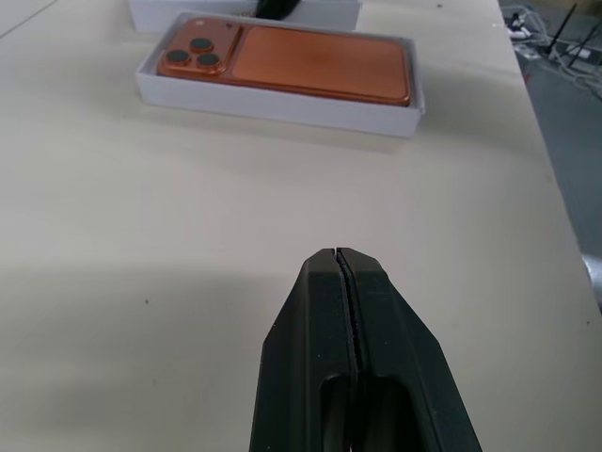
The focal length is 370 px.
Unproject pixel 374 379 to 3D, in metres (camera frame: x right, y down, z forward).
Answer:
(0.012, 0.024, 0.058)

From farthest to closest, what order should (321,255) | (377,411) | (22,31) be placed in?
(22,31) → (321,255) → (377,411)

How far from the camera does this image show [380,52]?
0.817 ft

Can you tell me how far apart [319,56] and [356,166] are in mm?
80

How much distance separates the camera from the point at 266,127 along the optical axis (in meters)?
0.23

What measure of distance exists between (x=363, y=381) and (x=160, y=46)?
0.840 ft

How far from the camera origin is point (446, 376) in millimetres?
60

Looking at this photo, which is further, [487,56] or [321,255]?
[487,56]

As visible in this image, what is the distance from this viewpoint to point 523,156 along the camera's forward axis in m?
0.23

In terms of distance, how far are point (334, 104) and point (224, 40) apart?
0.09m

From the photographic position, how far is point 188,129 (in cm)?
22.8

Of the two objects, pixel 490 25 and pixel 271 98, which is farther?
pixel 490 25

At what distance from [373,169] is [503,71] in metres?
0.17

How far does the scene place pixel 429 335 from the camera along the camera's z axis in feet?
0.22

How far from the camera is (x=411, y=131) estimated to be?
9.16 inches

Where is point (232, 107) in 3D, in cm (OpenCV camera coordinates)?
(-4.3, -7.5, 23.4)

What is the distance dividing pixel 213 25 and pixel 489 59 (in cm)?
22.6

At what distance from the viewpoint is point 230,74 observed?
221 mm

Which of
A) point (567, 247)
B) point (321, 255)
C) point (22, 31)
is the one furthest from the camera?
point (22, 31)

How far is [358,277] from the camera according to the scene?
0.246 feet

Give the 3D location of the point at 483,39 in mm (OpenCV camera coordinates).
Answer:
(165, -171, 332)

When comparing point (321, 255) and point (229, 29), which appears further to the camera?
point (229, 29)

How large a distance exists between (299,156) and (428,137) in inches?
3.43
